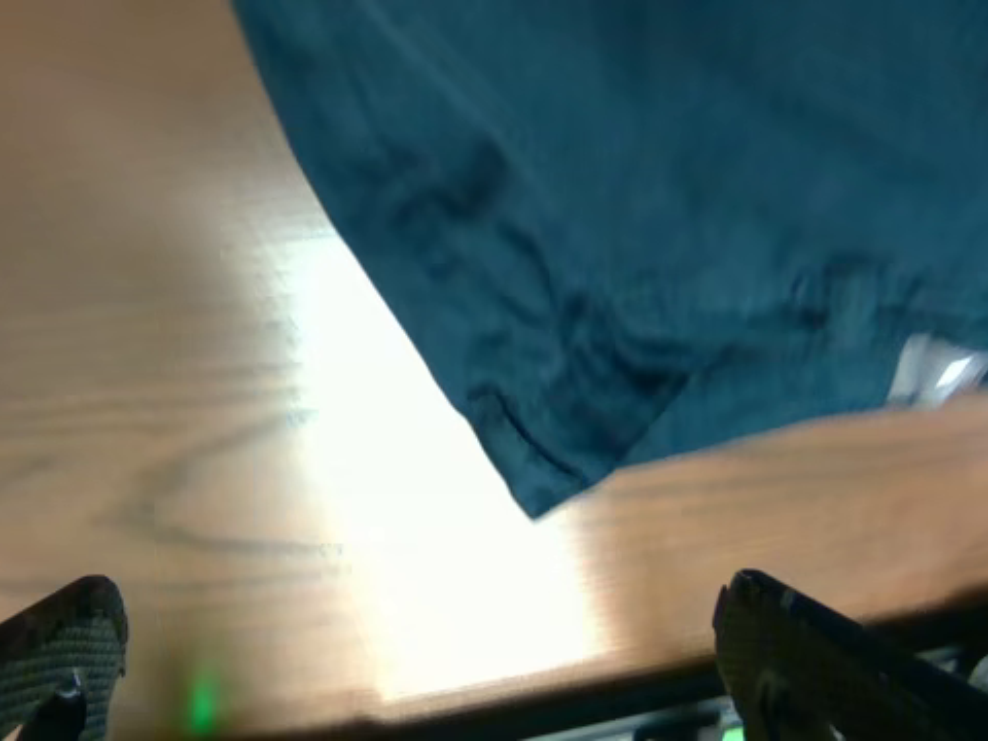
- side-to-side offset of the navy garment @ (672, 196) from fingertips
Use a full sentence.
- The lateral offset of the navy garment @ (672, 196) from the gripper fingertips is 3.0 inches right.
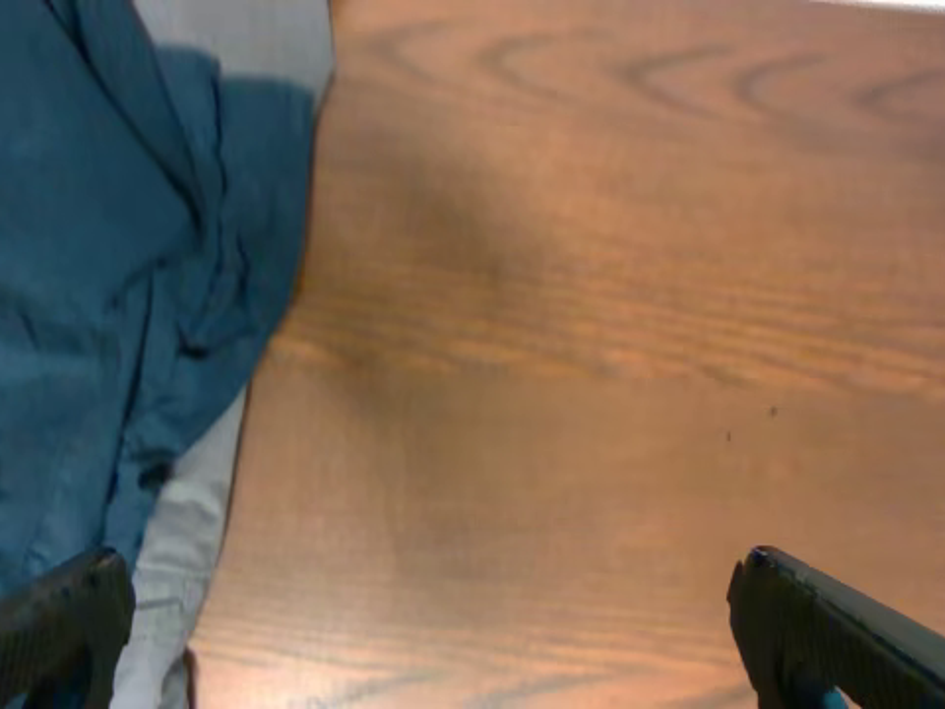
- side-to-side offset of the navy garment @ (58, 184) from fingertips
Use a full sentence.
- The lateral offset of the navy garment @ (58, 184) from the gripper fingertips is 8.8 inches left.
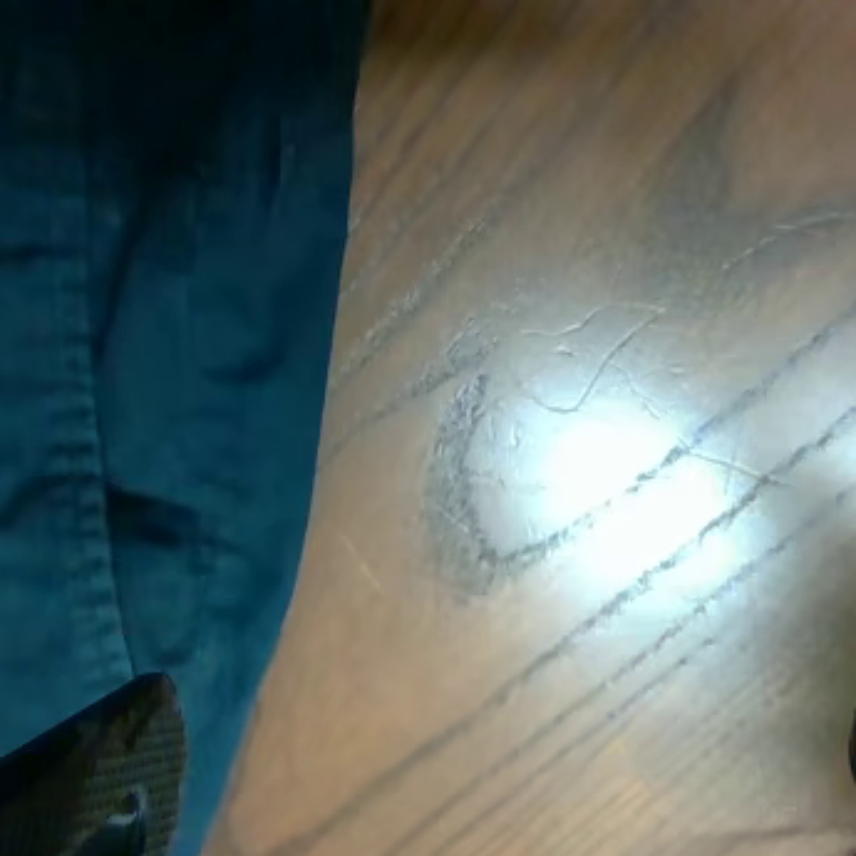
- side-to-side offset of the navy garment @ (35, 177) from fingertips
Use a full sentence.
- The lateral offset of the navy garment @ (35, 177) from the gripper fingertips is 3.9 inches left.
